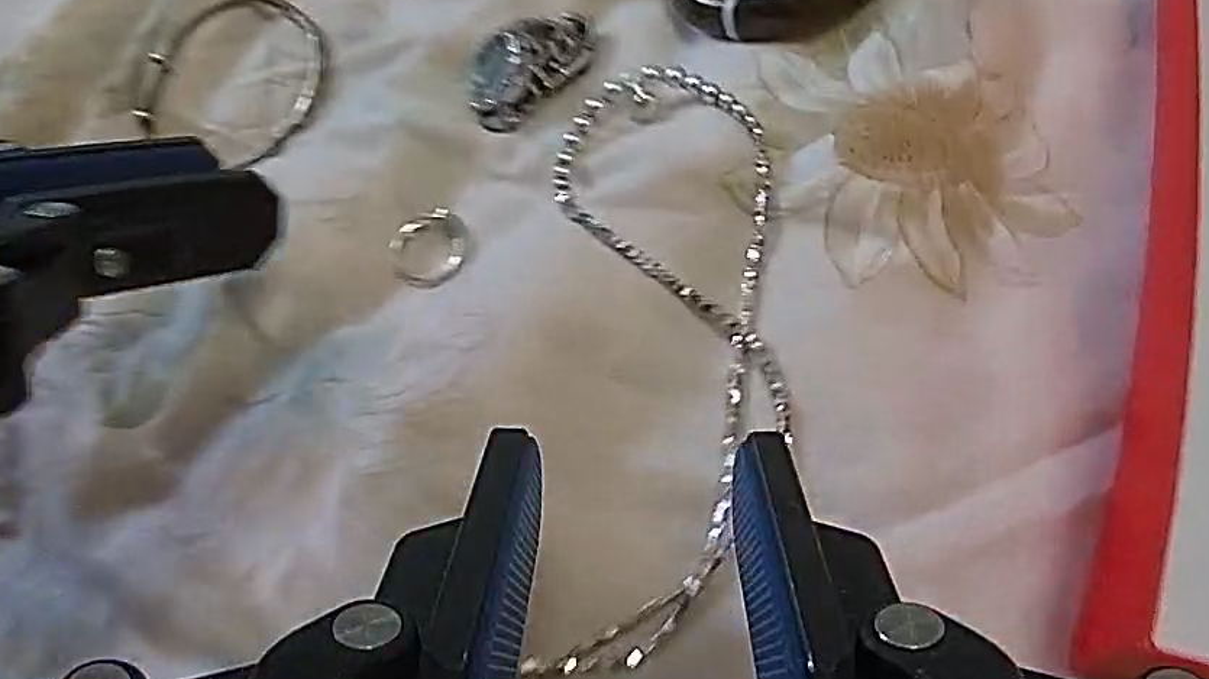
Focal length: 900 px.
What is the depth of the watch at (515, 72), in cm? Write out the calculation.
Actual size ≈ 4.2 cm
Edge pixels: (471, 109), (583, 17)
Apparent size = sqrt((583 - 471)^2 + (109 - 17)^2) = 145 px
Distance from the camera = focal length * actual size / apparent size = 900 * 4.2 / 145 = 26.1 cm
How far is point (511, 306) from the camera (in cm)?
19.8
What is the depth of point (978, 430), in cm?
16.7
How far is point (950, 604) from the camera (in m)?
0.147
